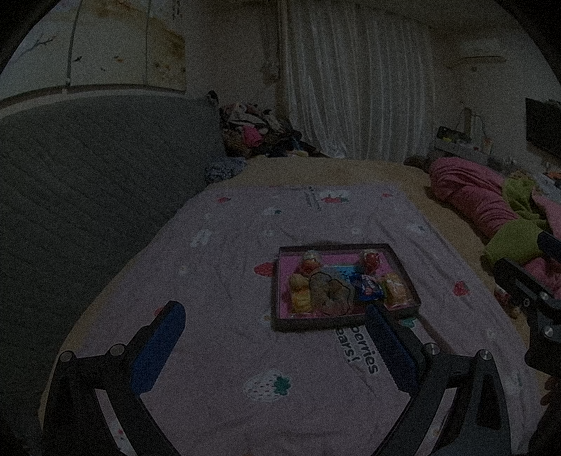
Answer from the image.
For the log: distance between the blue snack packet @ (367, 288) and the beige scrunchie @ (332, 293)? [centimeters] 7.4 centimetres
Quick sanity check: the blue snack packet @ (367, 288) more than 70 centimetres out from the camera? nope
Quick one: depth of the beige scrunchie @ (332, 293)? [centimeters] 43.1 centimetres
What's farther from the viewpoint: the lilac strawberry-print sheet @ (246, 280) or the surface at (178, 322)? the lilac strawberry-print sheet @ (246, 280)
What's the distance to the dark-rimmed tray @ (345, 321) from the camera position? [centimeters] 38.1 centimetres
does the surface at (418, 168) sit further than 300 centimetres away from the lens nope
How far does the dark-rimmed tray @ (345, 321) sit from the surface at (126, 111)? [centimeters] 100.3 centimetres
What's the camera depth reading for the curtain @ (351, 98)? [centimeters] 213.4 centimetres
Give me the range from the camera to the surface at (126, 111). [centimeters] 58.1 centimetres
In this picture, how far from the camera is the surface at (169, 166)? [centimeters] 88.9 centimetres
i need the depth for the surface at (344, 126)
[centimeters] 229.9 centimetres
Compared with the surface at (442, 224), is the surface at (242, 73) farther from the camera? yep
